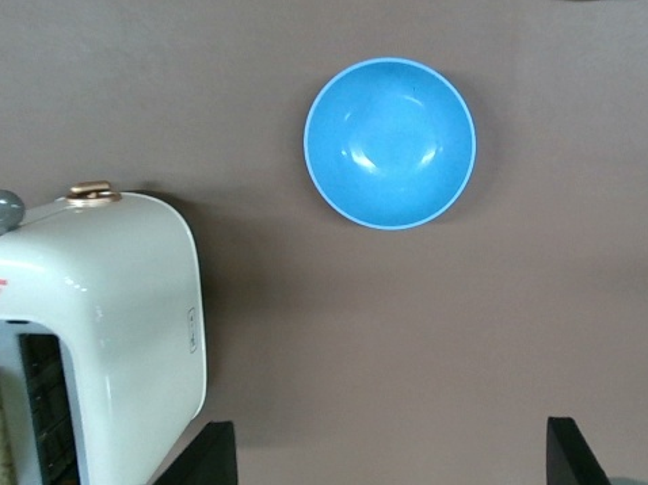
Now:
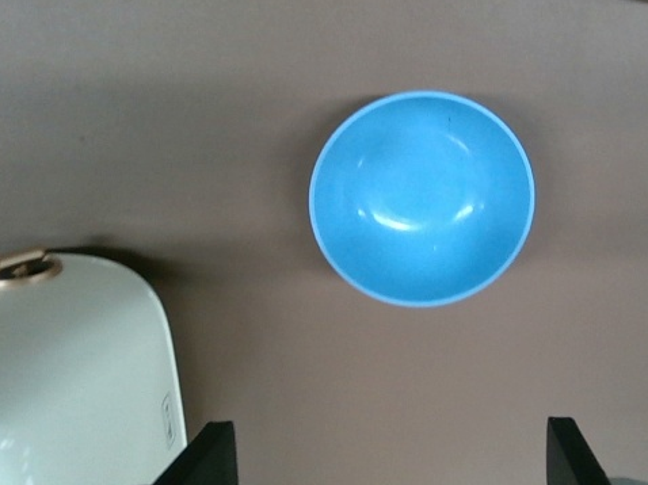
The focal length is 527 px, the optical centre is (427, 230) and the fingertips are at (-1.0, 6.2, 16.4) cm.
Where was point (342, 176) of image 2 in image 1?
[329, 125]
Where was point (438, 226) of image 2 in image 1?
[406, 169]
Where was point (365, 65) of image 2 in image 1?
[351, 48]
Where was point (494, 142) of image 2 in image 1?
[447, 104]
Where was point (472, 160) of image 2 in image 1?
[432, 119]
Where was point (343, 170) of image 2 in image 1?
[330, 120]
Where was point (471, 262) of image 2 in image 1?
[432, 195]
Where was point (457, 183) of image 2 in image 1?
[421, 136]
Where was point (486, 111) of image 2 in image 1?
[435, 73]
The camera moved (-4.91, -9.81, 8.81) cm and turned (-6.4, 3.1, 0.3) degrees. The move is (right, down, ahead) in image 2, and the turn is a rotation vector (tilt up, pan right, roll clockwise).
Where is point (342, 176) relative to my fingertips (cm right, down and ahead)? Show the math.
In image 1: (329, 125)
Lens distortion: small
With the camera's turn undone = (329, 125) rotated by (6.4, -3.1, -0.3) degrees = (295, 61)
Parallax in y = 61 - 176 = -115 px
Pixels from centre = 61 - 230 = -169 px
Depth = (focal length * move down - pixels from centre * move ahead) / parallax = (527 * (-9.81) - (-169) * 8.81) / (-115) = (-5169.87 - (-1488.89)) / (-115) = -3680.98 / (-115) = 32.0 cm
Right of the camera = (x - centre x) * depth / focal length = (342 - 427) * 32.0 / 527 = -5.2 cm
Down from the camera = (y - centre y) * depth / focal length = (176 - 230) * 32.0 / 527 = -3.3 cm
Offset = (right, down, depth) - fingertips = (-5.2, -3.3, 32.0) - (-1.0, 6.2, 16.4) = (-4.2, -9.5, 15.6) cm
Between the fingers? no
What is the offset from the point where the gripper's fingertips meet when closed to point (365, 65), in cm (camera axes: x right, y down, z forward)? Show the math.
In image 1: (351, 48)
Lens distortion: small
With the camera's turn undone = (351, 48) rotated by (6.4, -3.1, -0.3) degrees = (316, -23)
Parallax in y = -23 - 65 = -88 px
Pixels from centre = -23 - 230 = -253 px
Depth = (focal length * move down - pixels from centre * move ahead) / parallax = (527 * (-9.81) - (-253) * 8.81) / (-88) = (-5169.87 - (-2228.93)) / (-88) = -2940.94 / (-88) = 33.4 cm
Right of the camera = (x - centre x) * depth / focal length = (365 - 427) * 33.4 / 527 = -3.9 cm
Down from the camera = (y - centre y) * depth / focal length = (65 - 230) * 33.4 / 527 = -10.5 cm
Offset = (right, down, depth) - fingertips = (-3.9, -10.5, 33.4) - (-1.0, 6.2, 16.4) = (-2.9, -16.7, 17.0) cm
Between the fingers? no
